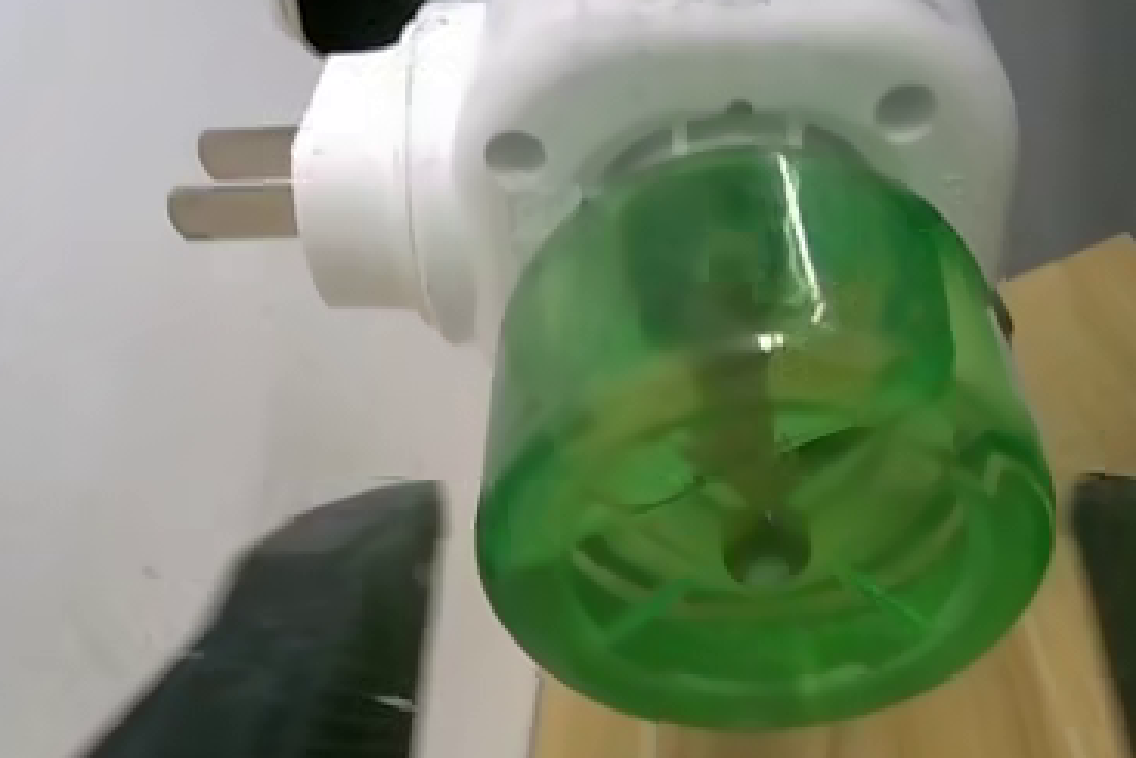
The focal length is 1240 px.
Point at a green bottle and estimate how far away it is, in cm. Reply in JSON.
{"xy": [766, 484], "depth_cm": 9.0}
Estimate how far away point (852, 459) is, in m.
0.088
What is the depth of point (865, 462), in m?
0.089
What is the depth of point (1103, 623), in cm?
9.6
